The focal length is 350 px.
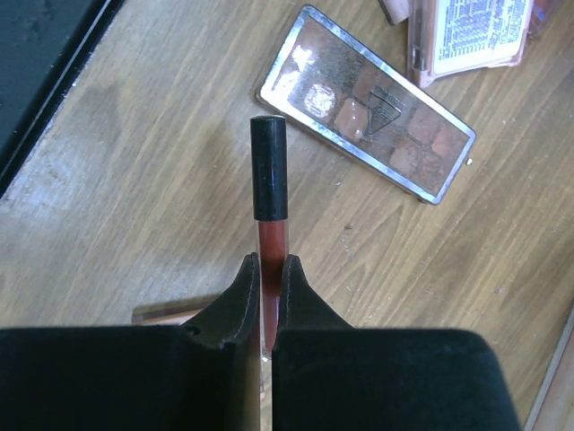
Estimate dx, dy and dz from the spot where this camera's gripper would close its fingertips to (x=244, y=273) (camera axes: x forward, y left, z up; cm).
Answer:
(-2.8, 0.9, 0.0)

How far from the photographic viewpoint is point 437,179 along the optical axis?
0.21 metres

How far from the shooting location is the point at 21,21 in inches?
5.84

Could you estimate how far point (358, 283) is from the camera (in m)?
0.23

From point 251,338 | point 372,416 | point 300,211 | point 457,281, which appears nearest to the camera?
point 372,416

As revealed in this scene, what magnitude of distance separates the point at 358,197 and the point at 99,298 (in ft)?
0.51

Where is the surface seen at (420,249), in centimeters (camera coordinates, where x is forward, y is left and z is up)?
(23.6, -8.8, -2.1)

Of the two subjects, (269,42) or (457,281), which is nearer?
(269,42)

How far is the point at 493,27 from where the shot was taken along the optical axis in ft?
0.62

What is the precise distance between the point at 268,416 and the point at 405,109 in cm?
16.9

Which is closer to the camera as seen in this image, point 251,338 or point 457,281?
point 251,338

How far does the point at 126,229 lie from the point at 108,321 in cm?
5.2

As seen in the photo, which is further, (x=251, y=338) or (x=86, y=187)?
(x=86, y=187)

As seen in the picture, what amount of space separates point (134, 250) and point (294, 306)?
0.404 ft

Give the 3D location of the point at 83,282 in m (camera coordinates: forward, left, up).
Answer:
(0.179, 0.105, -0.033)

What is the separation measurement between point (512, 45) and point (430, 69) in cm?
5.4

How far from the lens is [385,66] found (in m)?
0.19

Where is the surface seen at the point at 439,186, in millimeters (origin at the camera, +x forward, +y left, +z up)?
(216, -92, 19)

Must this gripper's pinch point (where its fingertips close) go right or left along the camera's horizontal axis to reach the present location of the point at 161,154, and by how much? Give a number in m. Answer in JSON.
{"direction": "left", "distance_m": 0.058}

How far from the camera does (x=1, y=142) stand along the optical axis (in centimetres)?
15.7

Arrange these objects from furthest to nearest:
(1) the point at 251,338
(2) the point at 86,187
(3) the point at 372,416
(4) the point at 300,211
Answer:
(4) the point at 300,211, (2) the point at 86,187, (1) the point at 251,338, (3) the point at 372,416

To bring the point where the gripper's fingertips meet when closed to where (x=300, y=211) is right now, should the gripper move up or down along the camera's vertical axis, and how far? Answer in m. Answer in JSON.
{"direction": "up", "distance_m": 0.023}

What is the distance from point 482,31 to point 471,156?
0.07 m

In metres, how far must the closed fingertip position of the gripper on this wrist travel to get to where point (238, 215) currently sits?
0.05

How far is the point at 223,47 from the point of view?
0.566 ft

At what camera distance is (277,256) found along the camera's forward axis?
139 mm

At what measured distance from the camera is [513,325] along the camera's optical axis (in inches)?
11.03
